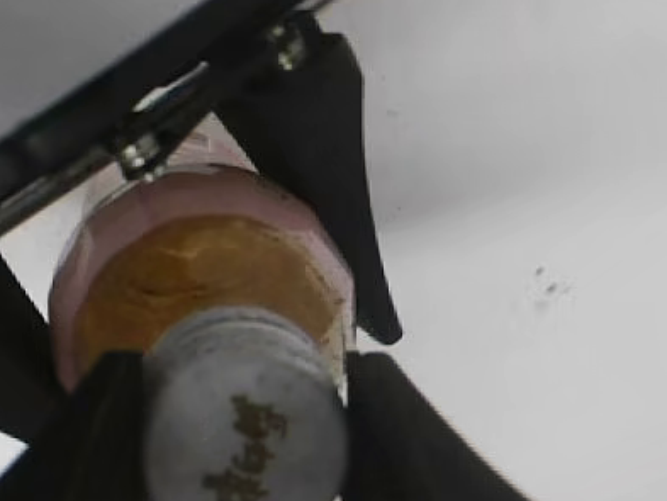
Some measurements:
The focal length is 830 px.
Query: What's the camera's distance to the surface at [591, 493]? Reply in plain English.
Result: 14.9 inches or so.
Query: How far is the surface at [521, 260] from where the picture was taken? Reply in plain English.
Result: About 13.7 inches from the camera.
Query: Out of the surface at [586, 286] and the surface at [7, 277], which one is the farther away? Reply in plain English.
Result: the surface at [586, 286]
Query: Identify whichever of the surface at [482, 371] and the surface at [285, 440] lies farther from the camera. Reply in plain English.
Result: Probably the surface at [482, 371].
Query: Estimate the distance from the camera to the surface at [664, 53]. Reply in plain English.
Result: 13.5 inches or so.
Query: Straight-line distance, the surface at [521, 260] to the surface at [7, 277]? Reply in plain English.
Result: approx 9.2 inches
